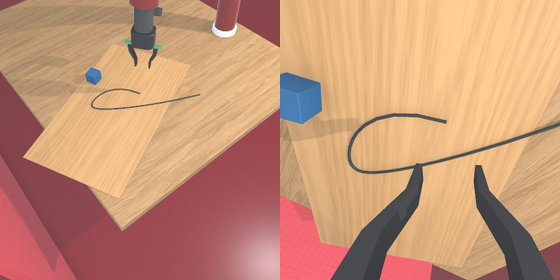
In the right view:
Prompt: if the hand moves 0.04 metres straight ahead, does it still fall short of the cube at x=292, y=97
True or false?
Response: True.

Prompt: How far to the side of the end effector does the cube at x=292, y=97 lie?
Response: Left by 0.160 metres.

